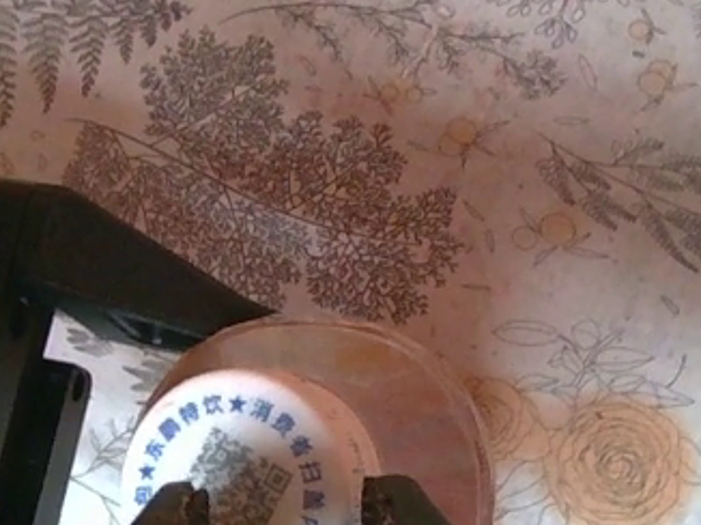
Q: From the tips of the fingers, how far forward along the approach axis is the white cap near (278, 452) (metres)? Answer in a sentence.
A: Depth-wise, along the approach, the white cap near (278, 452) lies in front of the fingers by 0.012 metres.
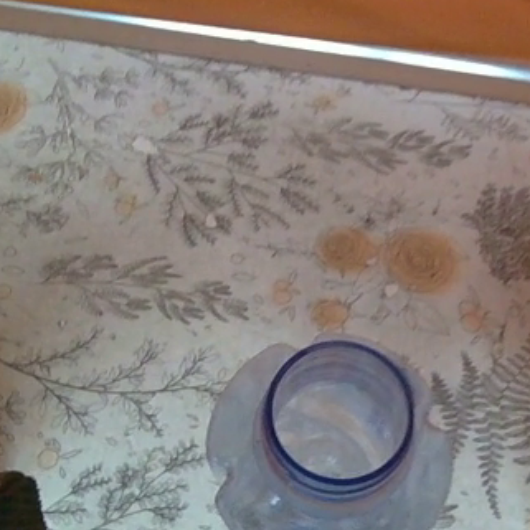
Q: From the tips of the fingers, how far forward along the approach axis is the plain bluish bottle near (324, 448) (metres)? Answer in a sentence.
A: Depth-wise, along the approach, the plain bluish bottle near (324, 448) lies in front of the fingers by 0.029 metres.
